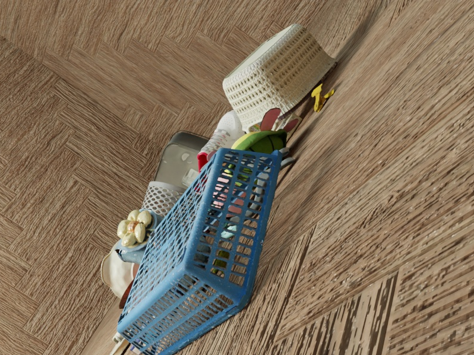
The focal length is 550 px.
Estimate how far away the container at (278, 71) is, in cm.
117.0
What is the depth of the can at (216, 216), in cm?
117.4
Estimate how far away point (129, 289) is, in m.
1.194
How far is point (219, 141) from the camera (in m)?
1.235
